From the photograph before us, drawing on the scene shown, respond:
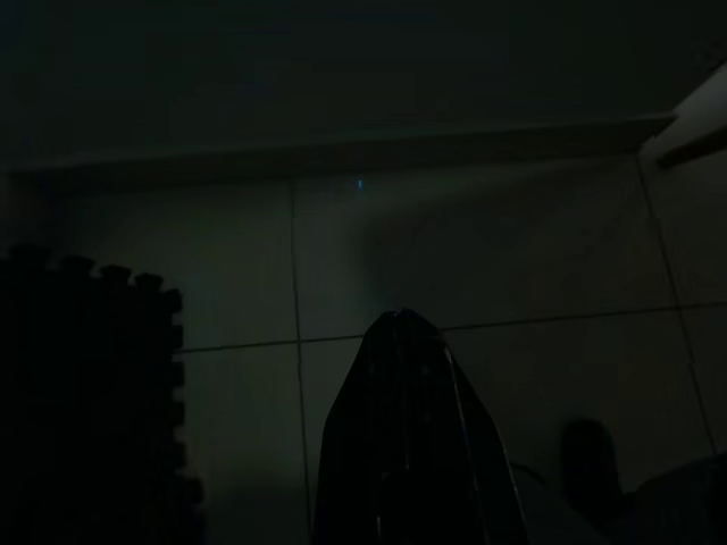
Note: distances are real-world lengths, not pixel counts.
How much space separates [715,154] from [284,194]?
746 mm

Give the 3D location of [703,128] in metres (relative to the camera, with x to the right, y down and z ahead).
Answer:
(0.598, -0.253, 0.788)

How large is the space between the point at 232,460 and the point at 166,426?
103 mm

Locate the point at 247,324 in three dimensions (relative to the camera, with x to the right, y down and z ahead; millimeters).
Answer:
(-175, 78, 688)

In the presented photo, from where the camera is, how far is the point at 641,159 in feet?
2.57

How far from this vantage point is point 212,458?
638 mm

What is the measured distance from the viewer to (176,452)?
621mm

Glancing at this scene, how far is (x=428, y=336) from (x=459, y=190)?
28.63 inches

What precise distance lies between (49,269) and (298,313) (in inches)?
12.73

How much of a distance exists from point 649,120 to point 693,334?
0.34 meters

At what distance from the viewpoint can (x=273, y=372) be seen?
2.202 feet

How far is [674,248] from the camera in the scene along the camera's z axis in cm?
74.1

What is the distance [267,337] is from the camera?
68.4 centimetres

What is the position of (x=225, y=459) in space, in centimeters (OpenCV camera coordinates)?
(-19.5, 26.4, 63.9)

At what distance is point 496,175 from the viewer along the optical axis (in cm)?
79.1

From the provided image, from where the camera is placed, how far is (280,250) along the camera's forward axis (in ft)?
2.37

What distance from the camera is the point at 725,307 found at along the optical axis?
714 millimetres

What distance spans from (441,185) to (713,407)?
1.762 ft
